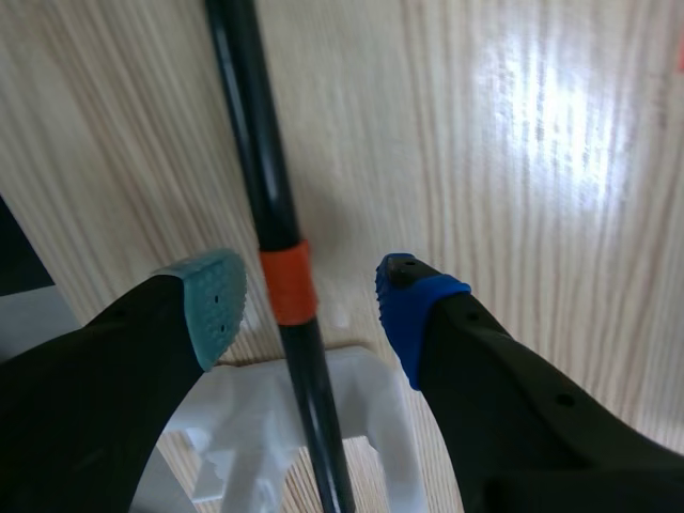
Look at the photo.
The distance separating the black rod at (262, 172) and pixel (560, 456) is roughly 8.0cm.
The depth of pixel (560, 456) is 4.8cm.
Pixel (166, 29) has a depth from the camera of 10.4cm.
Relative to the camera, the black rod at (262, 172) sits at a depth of 9.8cm.
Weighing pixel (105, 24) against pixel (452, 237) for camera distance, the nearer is pixel (105, 24).
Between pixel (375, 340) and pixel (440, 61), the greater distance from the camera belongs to pixel (375, 340).
